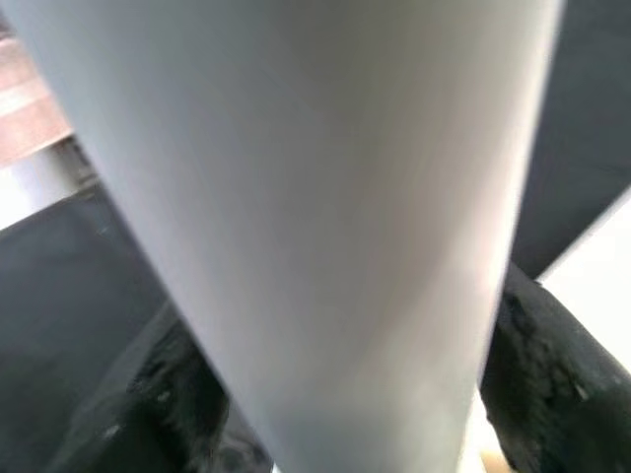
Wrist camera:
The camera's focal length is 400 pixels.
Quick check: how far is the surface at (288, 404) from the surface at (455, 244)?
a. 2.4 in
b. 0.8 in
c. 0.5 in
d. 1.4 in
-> d. 1.4 in
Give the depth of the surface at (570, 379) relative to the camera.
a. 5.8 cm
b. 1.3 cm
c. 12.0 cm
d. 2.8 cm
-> a. 5.8 cm
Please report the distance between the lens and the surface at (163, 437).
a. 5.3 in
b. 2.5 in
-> b. 2.5 in
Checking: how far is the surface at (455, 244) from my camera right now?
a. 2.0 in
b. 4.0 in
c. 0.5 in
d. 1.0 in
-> a. 2.0 in
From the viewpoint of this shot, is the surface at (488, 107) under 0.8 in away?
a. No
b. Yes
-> a. No
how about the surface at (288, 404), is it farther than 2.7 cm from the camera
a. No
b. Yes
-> b. Yes
